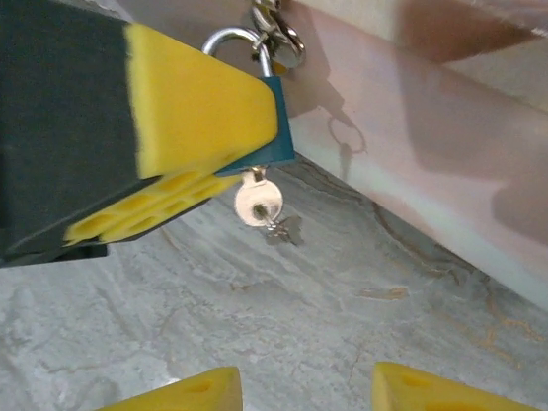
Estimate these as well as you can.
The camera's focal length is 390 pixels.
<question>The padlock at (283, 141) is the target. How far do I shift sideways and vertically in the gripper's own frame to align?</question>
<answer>Left by 0.6 cm and up by 5.0 cm.</answer>
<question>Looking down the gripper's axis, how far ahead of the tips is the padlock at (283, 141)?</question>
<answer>Approximately 4.0 cm.</answer>
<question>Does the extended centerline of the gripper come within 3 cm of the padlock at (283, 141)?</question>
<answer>no</answer>
